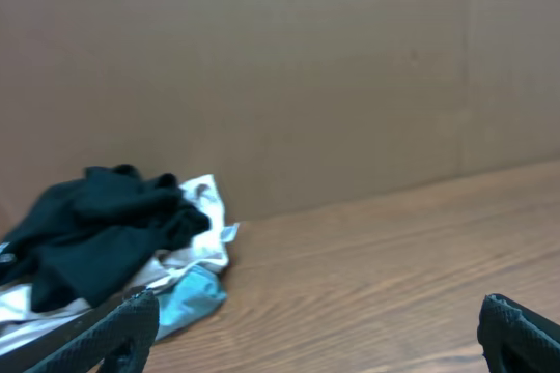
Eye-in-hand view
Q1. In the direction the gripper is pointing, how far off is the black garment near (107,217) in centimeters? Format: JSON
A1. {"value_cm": 25}

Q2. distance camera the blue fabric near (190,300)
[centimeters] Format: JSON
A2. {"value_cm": 38}

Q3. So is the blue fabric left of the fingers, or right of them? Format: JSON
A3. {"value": "left"}

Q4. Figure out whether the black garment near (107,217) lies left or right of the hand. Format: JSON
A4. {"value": "left"}

